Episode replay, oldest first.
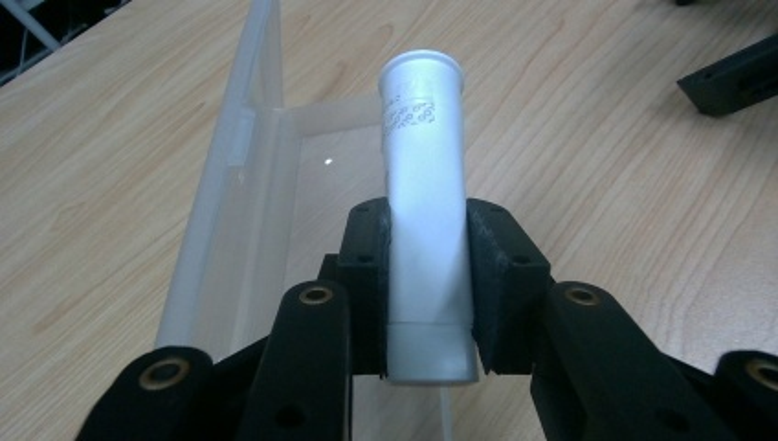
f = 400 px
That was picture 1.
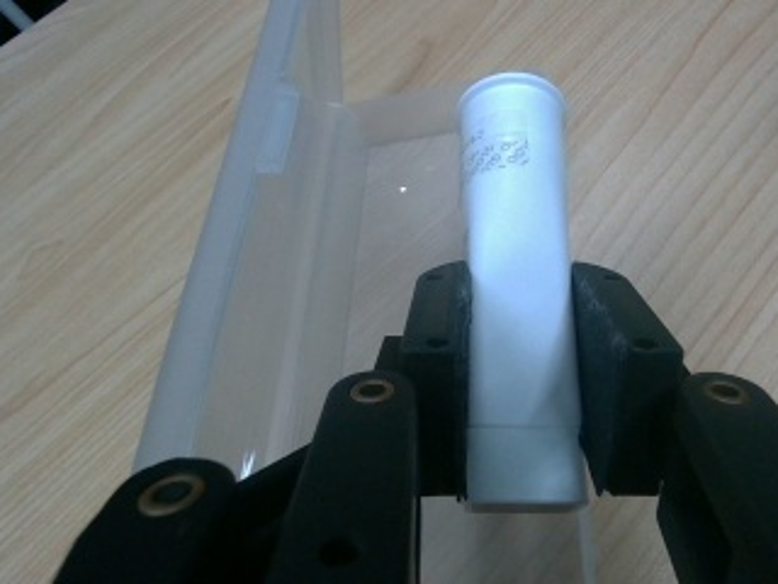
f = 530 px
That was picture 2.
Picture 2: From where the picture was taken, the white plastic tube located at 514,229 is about 10.2 centimetres away.
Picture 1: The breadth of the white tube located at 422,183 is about 1.8 centimetres.
